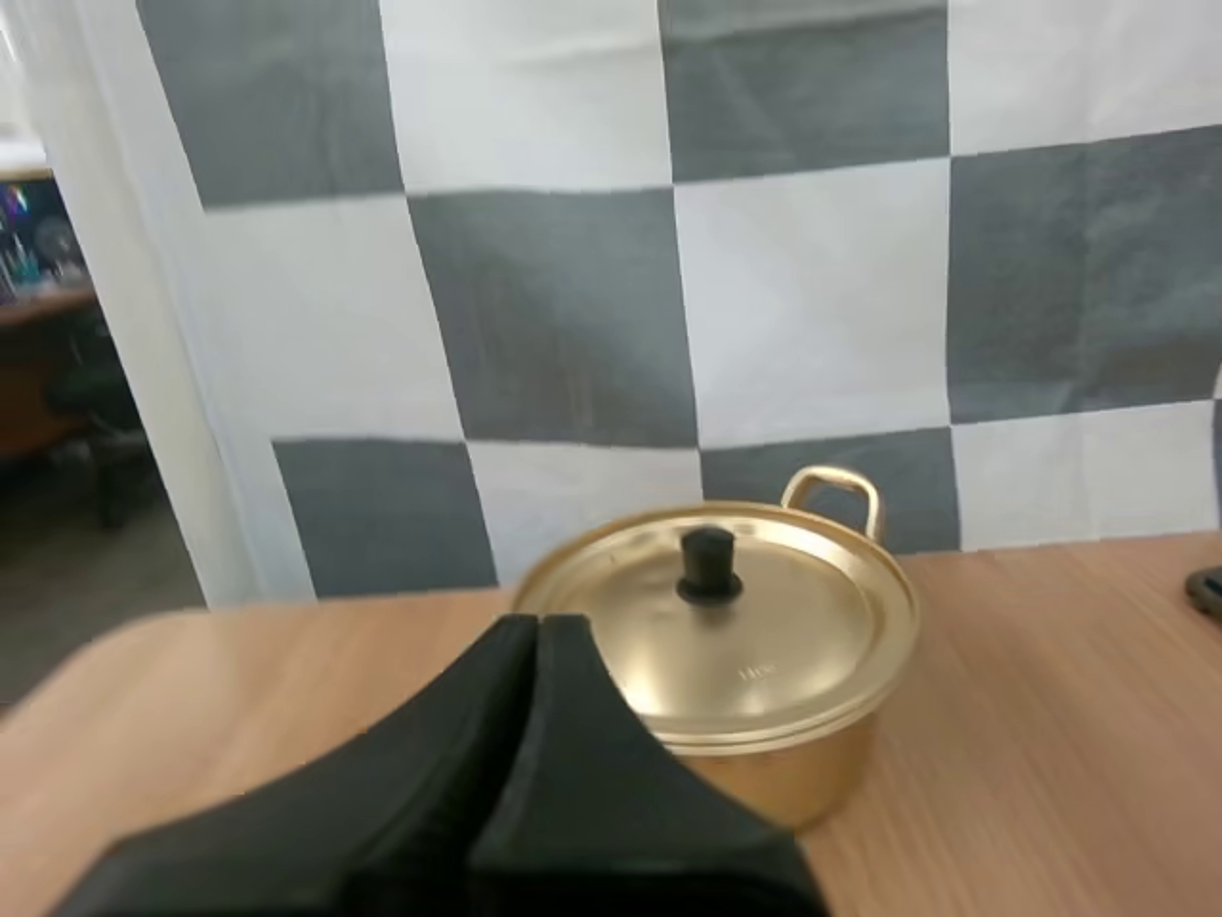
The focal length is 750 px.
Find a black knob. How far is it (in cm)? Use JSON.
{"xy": [711, 581], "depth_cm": 30.7}
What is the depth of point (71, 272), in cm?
307.0
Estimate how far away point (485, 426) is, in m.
0.491
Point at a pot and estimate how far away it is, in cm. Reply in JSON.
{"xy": [757, 625], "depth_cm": 29.4}
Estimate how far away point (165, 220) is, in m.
0.481
